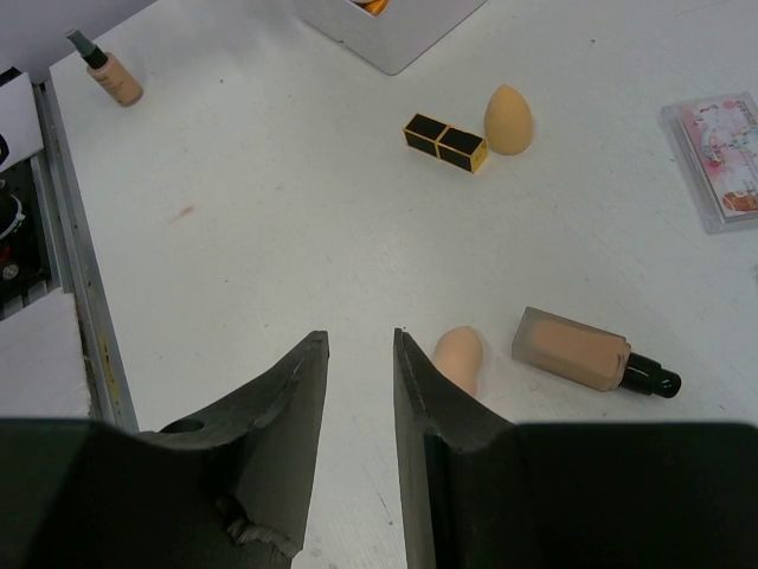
Input: If a gradient fades the image to black at its bottom edge, which of the tan black-capped bottle located at (107, 70) or the black cap located at (646, 378) would be dimmed more?
Output: The black cap.
Input: If every pixel's x is replaced by the image width minus x, which side of the black cap located at (646, 378) does the tan black-capped bottle located at (107, 70) land on, right or left?
Output: Right.
Input: If a flash went off at the camera, which object would its light reach last, the tan black-capped bottle located at (107, 70) or the black cap located at (646, 378)?
Output: The tan black-capped bottle.
Input: In a list sorted by decreasing x-coordinate, would an object exactly at the image centre come before or after the black cap located at (646, 378)?
Output: After.
Input: Which would take more copies to span the length of a table: the tan black-capped bottle located at (107, 70) or the black cap located at (646, 378)?
Output: The black cap.
